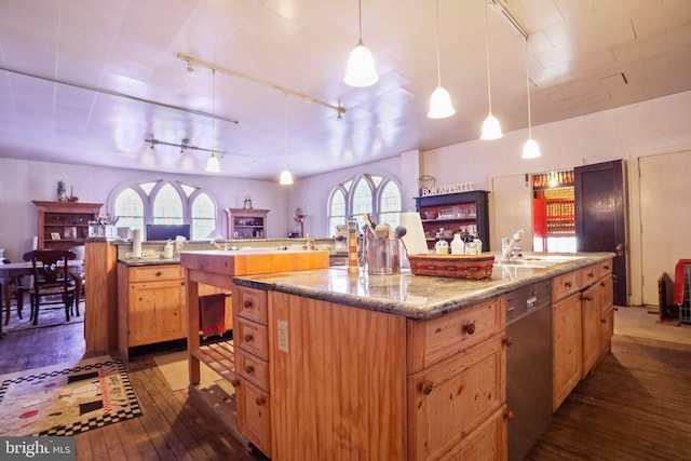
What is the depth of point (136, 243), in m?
3.611
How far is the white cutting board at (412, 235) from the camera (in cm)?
208.6
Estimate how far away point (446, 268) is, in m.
1.523
